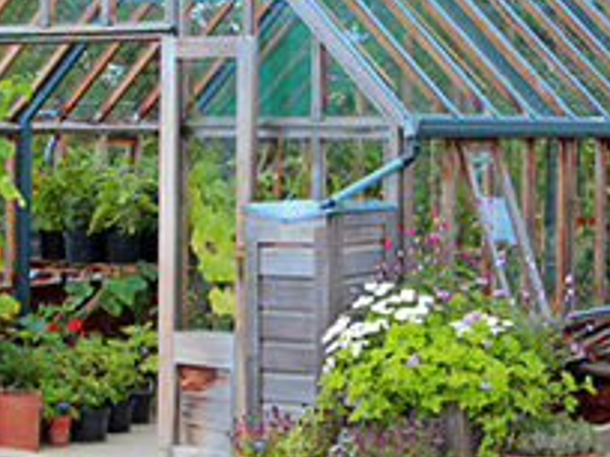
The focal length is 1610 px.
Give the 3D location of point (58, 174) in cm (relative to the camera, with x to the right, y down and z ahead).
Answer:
(-157, -35, 1032)

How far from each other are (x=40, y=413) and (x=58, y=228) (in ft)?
5.57

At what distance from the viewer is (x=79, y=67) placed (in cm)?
1009

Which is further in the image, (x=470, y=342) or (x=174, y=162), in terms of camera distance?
(x=174, y=162)

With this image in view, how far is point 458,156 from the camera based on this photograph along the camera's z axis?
7702 millimetres

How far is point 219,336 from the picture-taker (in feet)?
25.6

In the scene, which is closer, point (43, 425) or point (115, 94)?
point (43, 425)

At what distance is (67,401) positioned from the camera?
9056 mm

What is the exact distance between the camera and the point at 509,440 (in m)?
6.77

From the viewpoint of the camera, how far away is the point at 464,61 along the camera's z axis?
8.25m

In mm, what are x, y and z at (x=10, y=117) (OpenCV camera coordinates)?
(-1835, -692, 10072)

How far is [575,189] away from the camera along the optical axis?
8627mm

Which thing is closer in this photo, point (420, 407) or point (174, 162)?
point (420, 407)

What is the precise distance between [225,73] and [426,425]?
287 cm

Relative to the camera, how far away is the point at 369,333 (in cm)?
680

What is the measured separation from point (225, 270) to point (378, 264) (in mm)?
903

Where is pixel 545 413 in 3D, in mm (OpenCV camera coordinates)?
(1020, 784, 6826)

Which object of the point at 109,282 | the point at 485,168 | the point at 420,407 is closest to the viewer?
the point at 420,407

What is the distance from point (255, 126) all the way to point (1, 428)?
235 centimetres

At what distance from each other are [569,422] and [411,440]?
2.48 ft

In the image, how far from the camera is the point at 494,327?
21.9 feet

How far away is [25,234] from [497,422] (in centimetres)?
428

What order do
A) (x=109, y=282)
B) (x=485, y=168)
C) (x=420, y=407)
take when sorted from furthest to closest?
1. (x=109, y=282)
2. (x=485, y=168)
3. (x=420, y=407)
